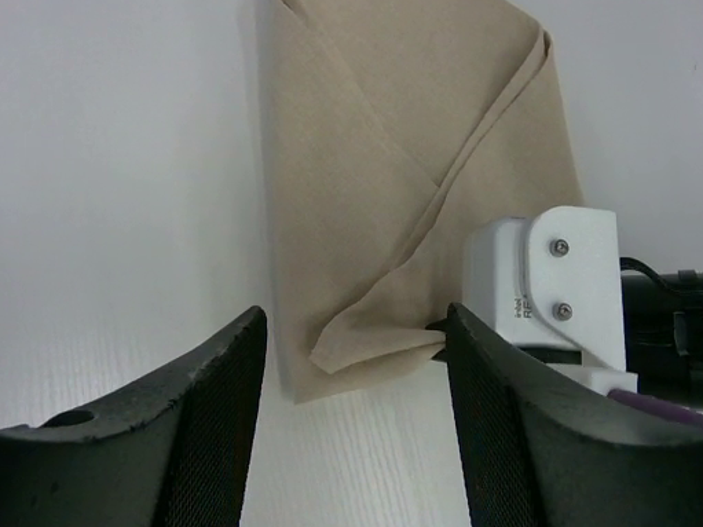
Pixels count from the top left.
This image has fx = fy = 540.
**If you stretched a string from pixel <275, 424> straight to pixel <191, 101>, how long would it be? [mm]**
194

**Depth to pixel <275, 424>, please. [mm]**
300

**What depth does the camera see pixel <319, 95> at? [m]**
0.340

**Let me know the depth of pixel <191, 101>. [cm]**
31.8

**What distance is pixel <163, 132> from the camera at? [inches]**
12.2

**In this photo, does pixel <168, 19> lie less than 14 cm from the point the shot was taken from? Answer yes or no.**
No

